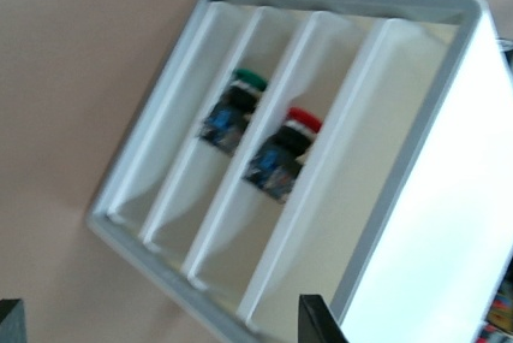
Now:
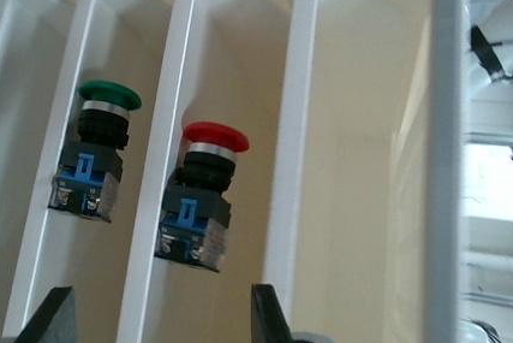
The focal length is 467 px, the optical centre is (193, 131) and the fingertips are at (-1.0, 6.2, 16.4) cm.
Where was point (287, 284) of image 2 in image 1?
[297, 210]
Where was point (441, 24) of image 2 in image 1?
[441, 73]
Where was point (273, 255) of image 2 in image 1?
[295, 192]
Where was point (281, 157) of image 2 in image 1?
[319, 137]
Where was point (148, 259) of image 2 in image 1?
[234, 178]
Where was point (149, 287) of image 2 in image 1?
[232, 193]
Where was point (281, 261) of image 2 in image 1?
[298, 197]
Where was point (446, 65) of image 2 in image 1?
[431, 100]
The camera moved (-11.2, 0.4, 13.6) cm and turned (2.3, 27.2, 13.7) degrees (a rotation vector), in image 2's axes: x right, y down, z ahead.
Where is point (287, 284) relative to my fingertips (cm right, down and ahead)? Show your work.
In image 1: (297, 210)
Lens distortion: small
With the camera's turn undone = (297, 210) rotated by (-2.3, -27.2, -13.7) degrees = (92, 229)
Parallax in x = 92 − 287 = -195 px
Pixels from centre = 92 − 193 = -101 px
Depth = (focal length × move right − pixels from centre × move ahead) ÷ parallax = (467 × (-11.2) − (-101) × 13.6) ÷ (-195) = (-5230.4 − (-1373.6)) ÷ (-195) = -3856.8 ÷ (-195) = 19.8 cm
Right of the camera = (x − centre x) × depth ÷ focal length = (287 − 193) × 19.8 ÷ 467 = 4.0 cm
Down from the camera = (y − centre y) × depth ÷ focal length = (284 − 131) × 19.8 ÷ 467 = 6.5 cm
From the fingertips = (right, down, depth) − fingertips = (4.0, 6.5, 19.8) − (-1.0, 6.2, 16.4) = (5.0, 0.3, 3.4) cm
Between the fingers? no
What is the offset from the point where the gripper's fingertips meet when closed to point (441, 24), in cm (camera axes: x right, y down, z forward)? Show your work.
In image 1: (441, 73)
Lens distortion: small
With the camera's turn undone = (441, 73) rotated by (-2.3, -27.2, -13.7) degrees = (185, 72)
Parallax in x = 185 − 441 = -256 px
Pixels from centre = 185 − 193 = -8 px
Depth = (focal length × move right − pixels from centre × move ahead) ÷ parallax = (467 × (-11.2) − (-8) × 13.6) ÷ (-256) = (-5230.4 − (-108.8)) ÷ (-256) = -5121.6 ÷ (-256) = 20.0 cm
Right of the camera = (x − centre x) × depth ÷ focal length = (441 − 193) × 20.0 ÷ 467 = 10.6 cm
Down from the camera = (y − centre y) × depth ÷ focal length = (24 − 131) × 20.0 ÷ 467 = -4.6 cm
From the fingertips = (right, down, depth) − fingertips = (10.6, -4.6, 20.0) − (-1.0, 6.2, 16.4) = (11.6, -10.8, 3.6) cm
Between the fingers? no
